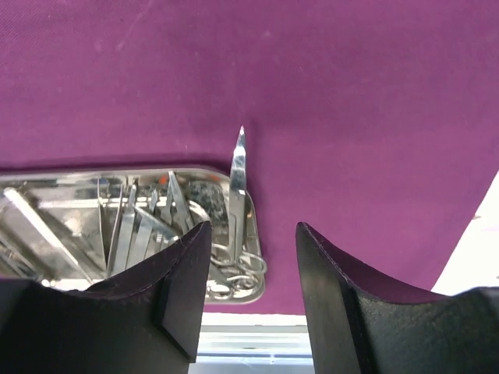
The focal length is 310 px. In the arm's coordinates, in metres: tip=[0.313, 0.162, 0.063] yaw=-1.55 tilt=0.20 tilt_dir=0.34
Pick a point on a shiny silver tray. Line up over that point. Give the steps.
Shiny silver tray: pixel (54, 216)
Going straight down, the gripper lands at: (259, 166)
Error right in the image: about -0.157 m
Error up in the image: about -0.054 m
Image right, in the arm's axes = (cos(yaw), sin(yaw)) = (cos(-1.55), sin(-1.55)) = (0.021, -1.000)
Image up, in the arm's axes = (-sin(yaw), cos(yaw)) = (1.000, 0.021)
Move = error right * image right + error up * image up = -0.157 * (0.021, -1.000) + (-0.054) * (1.000, 0.021) = (-0.057, 0.156) m
Target = tip + move = (0.313, 0.162) + (-0.057, 0.156) = (0.256, 0.318) m
Distance to move = sqrt((-0.057)^2 + 0.156^2) = 0.166 m
Lined up before moving (within 0.02 m)? 0.166 >= 0.02, so no
